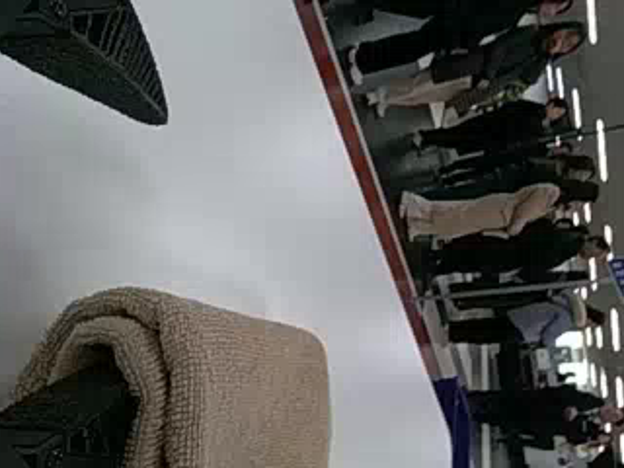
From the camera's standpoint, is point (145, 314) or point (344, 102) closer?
point (145, 314)

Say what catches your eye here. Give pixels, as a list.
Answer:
- towel (244, 381)

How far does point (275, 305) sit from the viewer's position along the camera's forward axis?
33.0 centimetres

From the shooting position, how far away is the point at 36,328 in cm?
17.6

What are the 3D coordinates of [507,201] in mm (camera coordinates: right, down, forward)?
(1557, -255, 3259)

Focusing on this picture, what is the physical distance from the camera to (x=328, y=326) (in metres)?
0.404

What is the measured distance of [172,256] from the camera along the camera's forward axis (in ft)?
0.808

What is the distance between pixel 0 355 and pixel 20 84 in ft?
0.367

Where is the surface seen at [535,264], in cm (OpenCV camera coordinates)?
(191.3, 25.9, 350.0)

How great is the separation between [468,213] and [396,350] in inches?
122.12

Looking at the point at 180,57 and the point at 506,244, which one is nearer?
the point at 180,57

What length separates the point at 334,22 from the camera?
3147 mm

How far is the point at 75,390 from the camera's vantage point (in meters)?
0.146

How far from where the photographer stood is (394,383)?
1.774 ft

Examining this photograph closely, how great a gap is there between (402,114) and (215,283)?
183.27 inches

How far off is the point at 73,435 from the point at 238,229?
7.52 inches

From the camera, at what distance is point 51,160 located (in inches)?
7.59

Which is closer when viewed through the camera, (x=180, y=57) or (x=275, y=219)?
(x=180, y=57)
